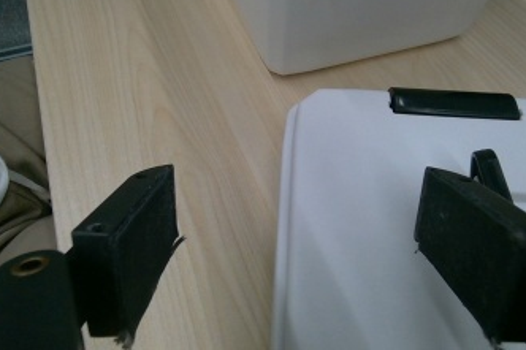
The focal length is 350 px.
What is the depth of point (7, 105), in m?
0.322
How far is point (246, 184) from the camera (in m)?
0.192
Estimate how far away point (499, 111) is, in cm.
18.2
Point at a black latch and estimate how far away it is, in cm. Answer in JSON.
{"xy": [453, 103], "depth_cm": 18.4}
